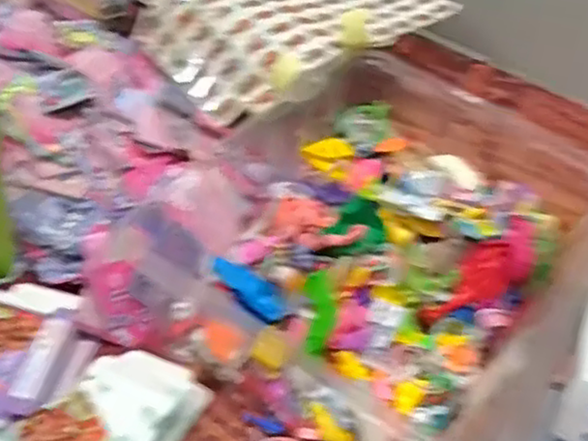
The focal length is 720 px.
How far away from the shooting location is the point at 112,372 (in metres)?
0.621

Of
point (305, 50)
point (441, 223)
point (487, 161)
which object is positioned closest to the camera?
point (441, 223)

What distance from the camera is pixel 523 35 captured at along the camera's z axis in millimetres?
1148

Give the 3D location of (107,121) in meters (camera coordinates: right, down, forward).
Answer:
(-0.213, -0.113, 0.817)

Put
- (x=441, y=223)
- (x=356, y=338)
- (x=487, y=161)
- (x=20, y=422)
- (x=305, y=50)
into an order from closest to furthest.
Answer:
1. (x=20, y=422)
2. (x=356, y=338)
3. (x=441, y=223)
4. (x=305, y=50)
5. (x=487, y=161)

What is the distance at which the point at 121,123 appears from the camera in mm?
826

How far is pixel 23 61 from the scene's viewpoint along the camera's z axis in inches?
35.30

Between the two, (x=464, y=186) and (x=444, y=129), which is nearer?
(x=464, y=186)

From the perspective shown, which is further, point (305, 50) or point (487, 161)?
point (487, 161)

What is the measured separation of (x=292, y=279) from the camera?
27.18 inches

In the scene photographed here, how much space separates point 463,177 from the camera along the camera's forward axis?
2.719ft

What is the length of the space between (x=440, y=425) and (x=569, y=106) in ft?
2.224

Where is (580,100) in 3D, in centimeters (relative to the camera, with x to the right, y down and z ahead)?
(43.5, -18.3, 113.3)

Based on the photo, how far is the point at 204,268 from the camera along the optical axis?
2.373 ft

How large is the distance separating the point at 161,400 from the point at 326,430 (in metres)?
0.153

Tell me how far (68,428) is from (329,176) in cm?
40.1

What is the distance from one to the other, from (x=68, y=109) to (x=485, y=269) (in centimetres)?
49.2

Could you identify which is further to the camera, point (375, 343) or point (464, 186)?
point (464, 186)

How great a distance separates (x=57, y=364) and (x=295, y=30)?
0.488 m

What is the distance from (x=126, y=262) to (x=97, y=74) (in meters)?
0.311

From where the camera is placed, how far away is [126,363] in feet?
2.058

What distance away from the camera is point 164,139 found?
0.825 metres

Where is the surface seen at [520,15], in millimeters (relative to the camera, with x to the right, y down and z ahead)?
(346, -312, 1138)
